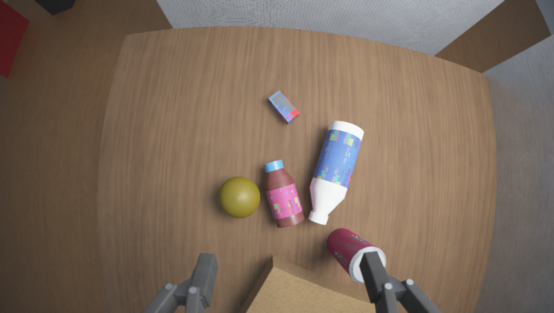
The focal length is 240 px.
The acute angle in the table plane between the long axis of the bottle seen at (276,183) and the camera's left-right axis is 73°.
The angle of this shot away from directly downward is 6°.
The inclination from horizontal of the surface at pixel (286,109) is 0°.
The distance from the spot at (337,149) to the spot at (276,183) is 0.106 metres.
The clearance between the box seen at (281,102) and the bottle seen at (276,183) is 0.065 metres.
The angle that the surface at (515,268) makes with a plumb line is 0°.
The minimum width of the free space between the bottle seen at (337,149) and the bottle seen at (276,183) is 0.006 metres.
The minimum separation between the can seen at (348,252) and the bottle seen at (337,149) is 0.027 metres.
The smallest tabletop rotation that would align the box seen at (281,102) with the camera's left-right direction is 51°.
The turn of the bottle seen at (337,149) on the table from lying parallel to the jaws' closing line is 71°.
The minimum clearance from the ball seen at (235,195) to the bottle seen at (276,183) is 0.010 metres.
